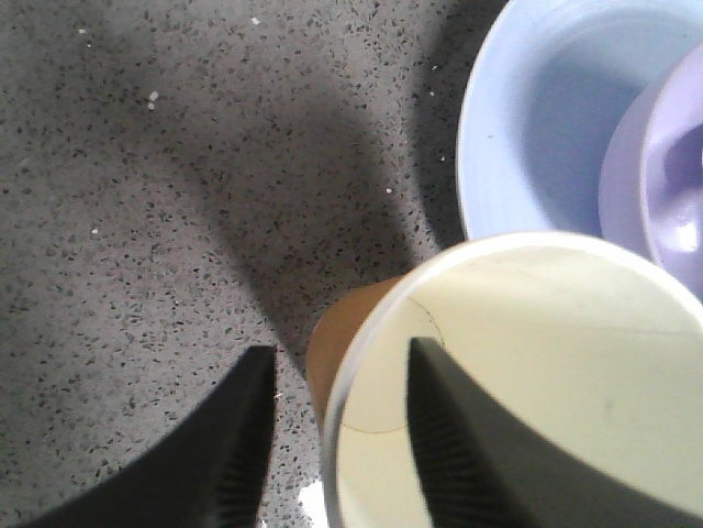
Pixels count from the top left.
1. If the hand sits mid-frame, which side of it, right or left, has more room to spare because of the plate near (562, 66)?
left
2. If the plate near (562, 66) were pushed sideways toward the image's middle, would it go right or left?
left
